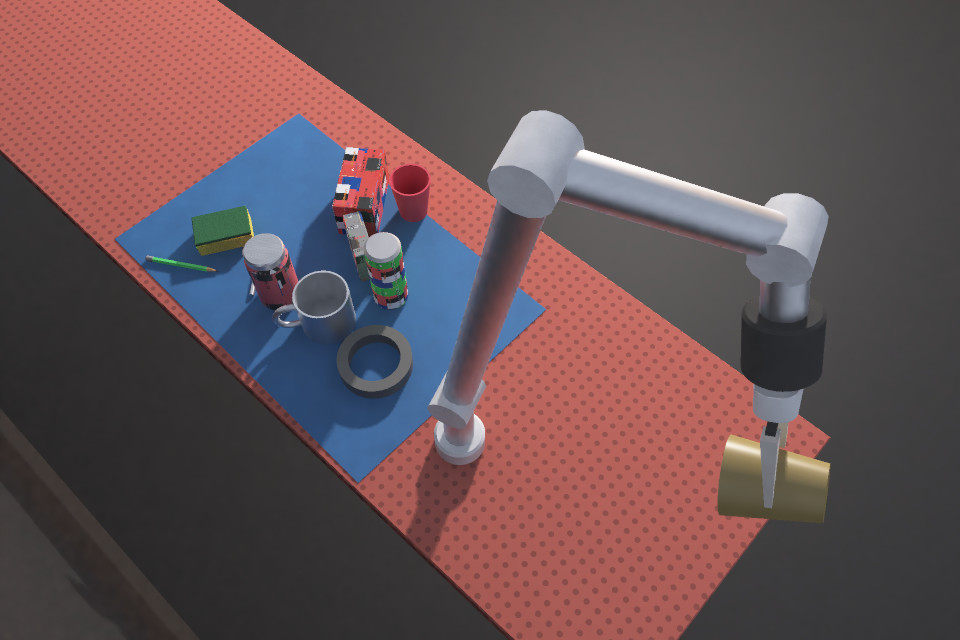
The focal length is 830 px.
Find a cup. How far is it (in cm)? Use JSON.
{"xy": [790, 487], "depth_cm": 80.7}
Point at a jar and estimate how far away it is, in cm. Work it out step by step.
Pixel: (270, 270)
Edge pixels: (258, 234), (282, 305)
Size in pixels = √((282 - 258)² + (305 - 234)²) = 75 px
True size ≈ 11.5 cm
Depth = focal length × true size / size in pixels = 830 × 11.5 / 75 = 127.3 cm
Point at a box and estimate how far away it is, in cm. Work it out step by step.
Pixel: (361, 187)
Edge pixels: (337, 187), (385, 196)
Size in pixels = √((385 - 337)² + (196 - 187)²) = 49 px
True size ≈ 7.7 cm
Depth = focal length × true size / size in pixels = 830 × 7.7 / 49 = 130.4 cm
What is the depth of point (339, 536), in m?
1.963
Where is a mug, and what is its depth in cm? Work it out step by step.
Pixel: (321, 301)
Edge pixels: (293, 293), (355, 321)
Size in pixels = √((355 - 293)² + (321 - 293)²) = 68 px
True size ≈ 9.9 cm
Depth = focal length × true size / size in pixels = 830 × 9.9 / 68 = 120.8 cm
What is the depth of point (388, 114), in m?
2.660
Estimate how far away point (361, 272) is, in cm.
127.1
